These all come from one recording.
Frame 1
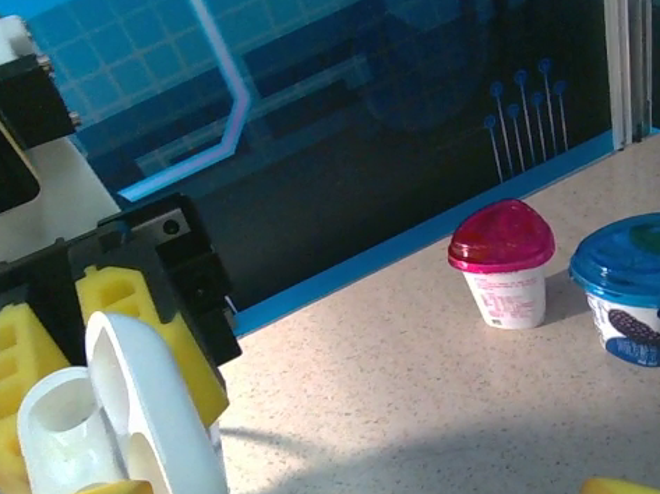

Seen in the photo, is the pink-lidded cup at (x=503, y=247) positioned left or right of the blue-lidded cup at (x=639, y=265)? left
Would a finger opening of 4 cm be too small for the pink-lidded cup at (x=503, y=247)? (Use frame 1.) yes
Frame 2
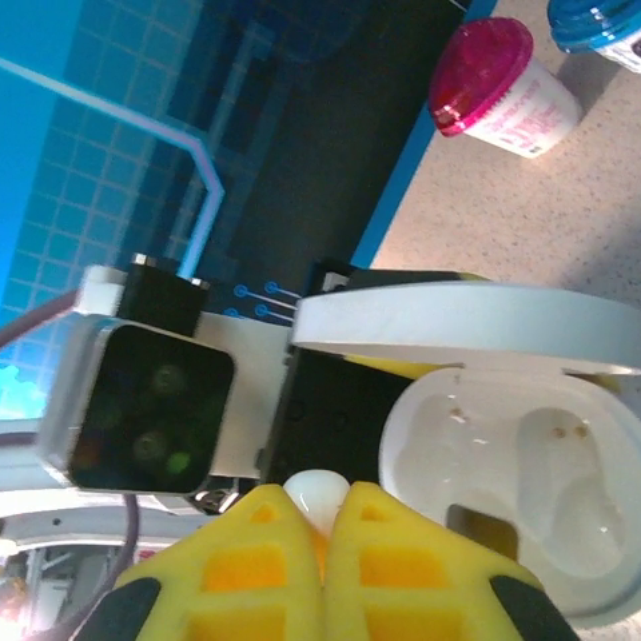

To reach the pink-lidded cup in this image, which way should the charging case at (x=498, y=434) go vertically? up
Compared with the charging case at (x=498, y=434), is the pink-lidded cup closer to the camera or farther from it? farther
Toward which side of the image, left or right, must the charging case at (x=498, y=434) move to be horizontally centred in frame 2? left
